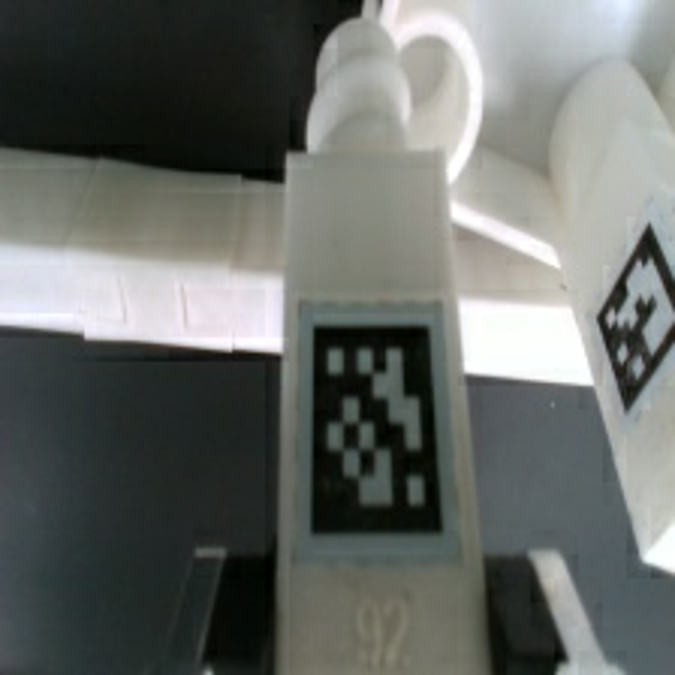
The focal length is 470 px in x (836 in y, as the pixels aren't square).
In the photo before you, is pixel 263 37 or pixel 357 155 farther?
pixel 263 37

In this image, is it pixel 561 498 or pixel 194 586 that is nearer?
pixel 194 586

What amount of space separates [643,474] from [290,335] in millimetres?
88

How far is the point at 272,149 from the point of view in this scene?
6.67 inches

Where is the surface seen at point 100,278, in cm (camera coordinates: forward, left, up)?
(15.3, 7.7, 1.0)

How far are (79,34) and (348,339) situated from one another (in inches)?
5.00

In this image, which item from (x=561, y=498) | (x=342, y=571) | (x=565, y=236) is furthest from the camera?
(x=561, y=498)

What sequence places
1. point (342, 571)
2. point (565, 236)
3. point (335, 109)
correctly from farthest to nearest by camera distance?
point (565, 236) → point (335, 109) → point (342, 571)

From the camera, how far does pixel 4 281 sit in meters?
0.153

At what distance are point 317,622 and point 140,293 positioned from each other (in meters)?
0.112

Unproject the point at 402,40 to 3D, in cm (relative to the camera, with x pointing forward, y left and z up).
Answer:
(11.5, -1.5, 4.0)

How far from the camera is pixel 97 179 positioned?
6.52 inches

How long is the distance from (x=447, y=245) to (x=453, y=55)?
75 millimetres

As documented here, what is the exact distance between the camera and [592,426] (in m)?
0.230

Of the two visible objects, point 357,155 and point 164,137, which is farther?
point 164,137

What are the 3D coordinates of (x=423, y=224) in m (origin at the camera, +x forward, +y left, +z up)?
(0.081, -0.014, 0.010)

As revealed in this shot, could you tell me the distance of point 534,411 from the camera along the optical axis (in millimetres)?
225

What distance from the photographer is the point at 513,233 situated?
0.486ft

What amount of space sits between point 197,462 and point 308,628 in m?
0.186

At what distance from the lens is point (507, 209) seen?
0.152 m

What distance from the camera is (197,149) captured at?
0.169 metres

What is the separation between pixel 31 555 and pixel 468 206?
0.267m

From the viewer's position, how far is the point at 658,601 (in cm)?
29.2
